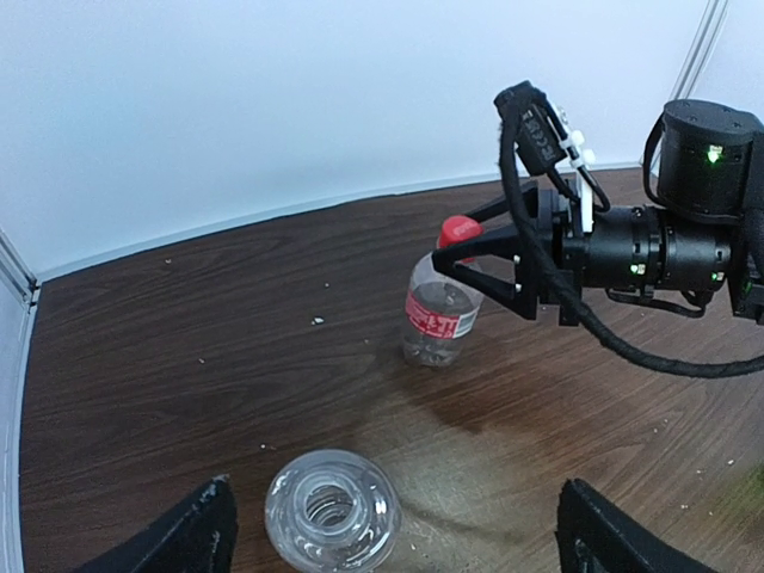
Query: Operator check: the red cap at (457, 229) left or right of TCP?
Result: Right
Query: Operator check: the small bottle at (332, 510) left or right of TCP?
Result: Left
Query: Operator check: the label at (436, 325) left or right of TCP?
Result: Right
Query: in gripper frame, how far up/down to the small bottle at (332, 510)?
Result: Down 6.4 centimetres
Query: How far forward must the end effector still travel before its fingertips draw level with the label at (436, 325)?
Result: 21.9 centimetres
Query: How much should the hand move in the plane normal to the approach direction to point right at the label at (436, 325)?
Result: Right 3.2 centimetres, down 6.4 centimetres
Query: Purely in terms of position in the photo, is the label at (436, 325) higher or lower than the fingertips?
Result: Higher
